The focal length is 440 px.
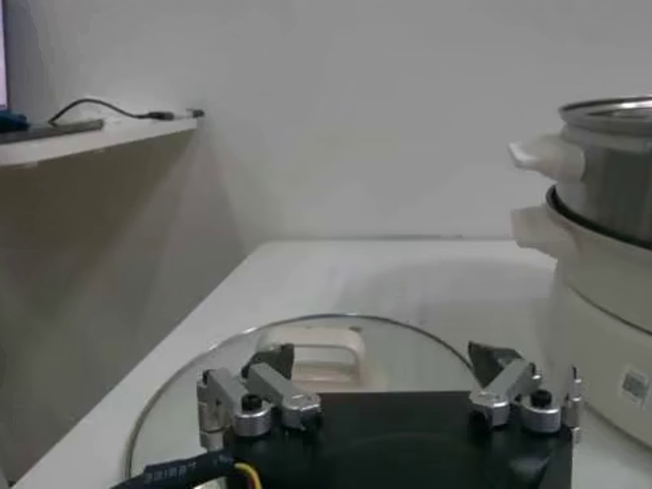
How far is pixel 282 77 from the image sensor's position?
2.229ft

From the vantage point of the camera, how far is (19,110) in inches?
31.62

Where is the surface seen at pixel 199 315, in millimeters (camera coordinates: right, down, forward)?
(-151, 86, 539)

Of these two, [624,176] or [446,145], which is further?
[446,145]

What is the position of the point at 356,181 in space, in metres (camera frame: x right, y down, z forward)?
(0.051, -0.102, 0.708)

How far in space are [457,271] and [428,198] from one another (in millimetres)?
152

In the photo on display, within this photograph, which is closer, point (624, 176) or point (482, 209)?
point (624, 176)

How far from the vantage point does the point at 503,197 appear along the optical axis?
2.166 feet

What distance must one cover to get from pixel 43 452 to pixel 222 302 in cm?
92.3

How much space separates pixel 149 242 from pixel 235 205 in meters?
0.191

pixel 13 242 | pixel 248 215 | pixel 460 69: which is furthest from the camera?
pixel 13 242

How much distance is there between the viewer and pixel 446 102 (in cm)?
63.4

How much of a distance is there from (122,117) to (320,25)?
0.314 metres

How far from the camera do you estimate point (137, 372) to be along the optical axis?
44.2 cm

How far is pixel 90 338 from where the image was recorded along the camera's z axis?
0.945 meters

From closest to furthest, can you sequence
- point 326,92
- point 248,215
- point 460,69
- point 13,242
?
point 460,69 < point 326,92 < point 248,215 < point 13,242

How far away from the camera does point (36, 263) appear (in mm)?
903

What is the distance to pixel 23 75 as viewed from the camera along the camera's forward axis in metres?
0.780

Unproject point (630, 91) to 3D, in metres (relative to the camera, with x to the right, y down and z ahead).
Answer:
(0.420, -0.212, 0.567)

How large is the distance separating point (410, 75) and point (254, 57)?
0.791 ft

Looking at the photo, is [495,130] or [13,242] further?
[13,242]

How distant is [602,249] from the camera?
0.903ft

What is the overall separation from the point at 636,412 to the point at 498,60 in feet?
1.618
